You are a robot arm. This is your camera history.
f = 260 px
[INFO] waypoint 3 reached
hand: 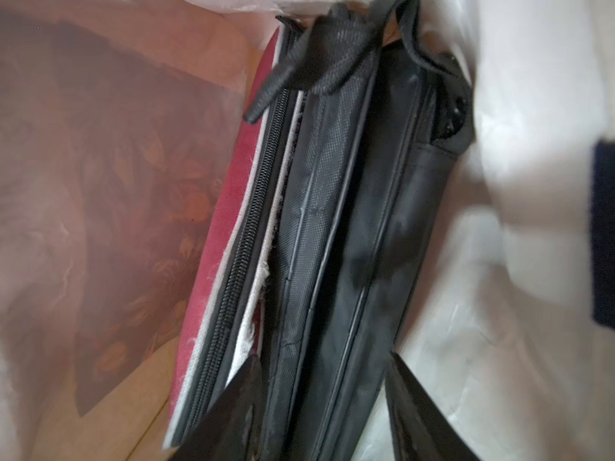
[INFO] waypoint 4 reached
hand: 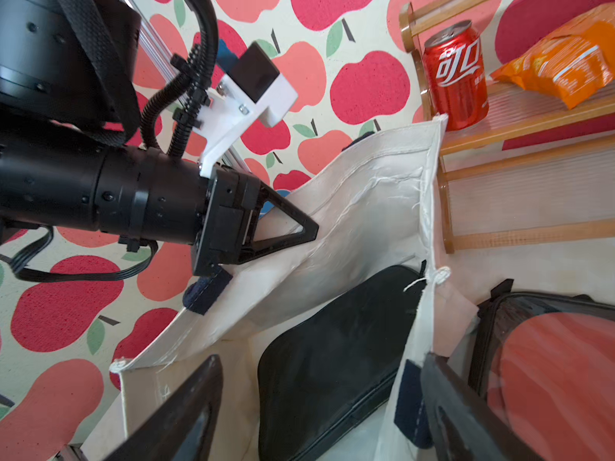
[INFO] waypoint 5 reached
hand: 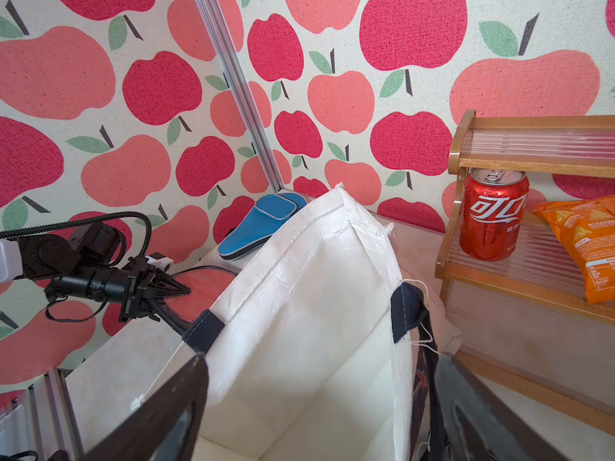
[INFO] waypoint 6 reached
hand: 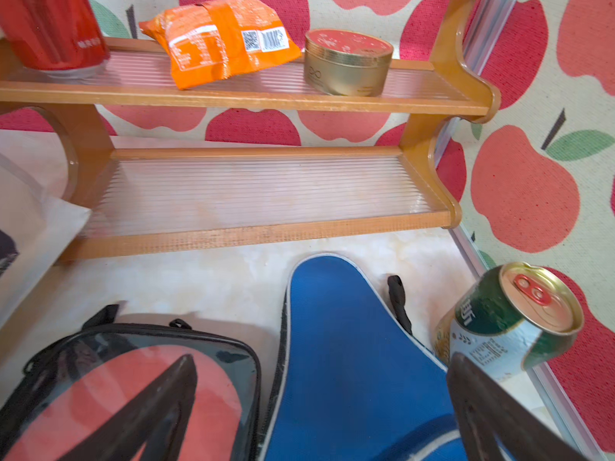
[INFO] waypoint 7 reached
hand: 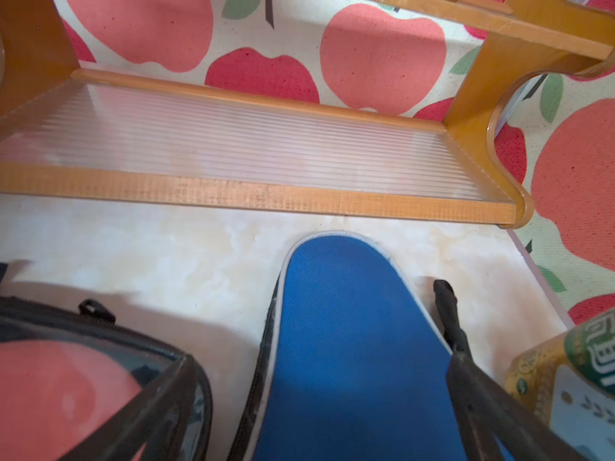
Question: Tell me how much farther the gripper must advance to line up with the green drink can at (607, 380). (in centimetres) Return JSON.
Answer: {"value_cm": 1.2}

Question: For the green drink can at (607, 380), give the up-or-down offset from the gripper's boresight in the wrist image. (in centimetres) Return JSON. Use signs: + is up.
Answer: {"up_cm": -2.1}

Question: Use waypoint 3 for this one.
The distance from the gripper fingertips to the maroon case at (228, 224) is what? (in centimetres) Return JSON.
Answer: {"value_cm": 8.5}

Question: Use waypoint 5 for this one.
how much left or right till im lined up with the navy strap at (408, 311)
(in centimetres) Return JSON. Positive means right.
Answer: {"right_cm": 6.9}

